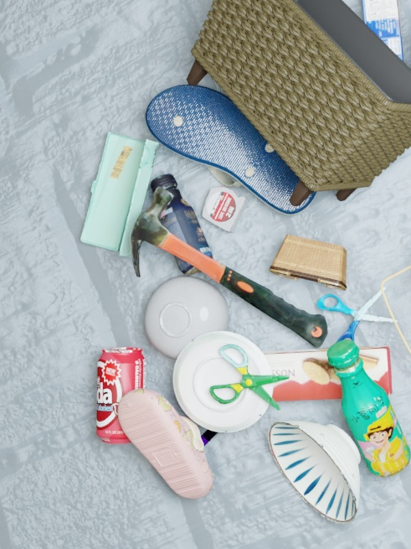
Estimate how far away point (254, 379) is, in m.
1.119
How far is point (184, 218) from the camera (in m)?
1.173
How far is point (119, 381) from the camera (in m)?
1.166
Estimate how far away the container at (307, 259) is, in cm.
115.6
